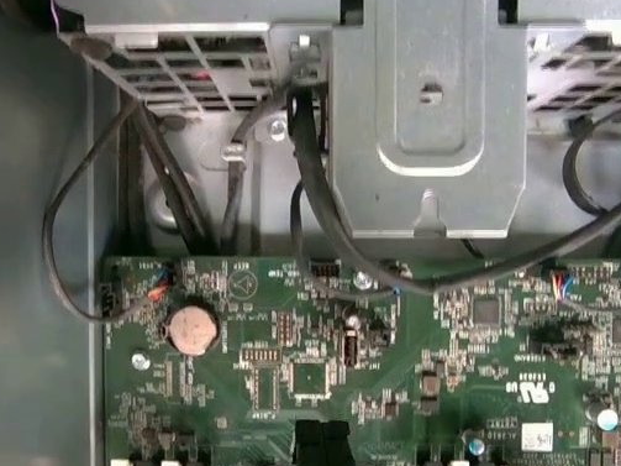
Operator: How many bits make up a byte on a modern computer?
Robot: Eight bits
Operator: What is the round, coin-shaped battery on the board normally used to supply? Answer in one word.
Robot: Power
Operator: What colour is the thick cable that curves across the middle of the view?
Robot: The thick cable is dark grey or black.
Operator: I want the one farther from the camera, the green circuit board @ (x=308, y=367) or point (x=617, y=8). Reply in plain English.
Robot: The green circuit board @ (x=308, y=367) is the more distant one.
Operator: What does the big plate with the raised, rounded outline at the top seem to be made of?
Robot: It seems to be made of bare sheet metal.
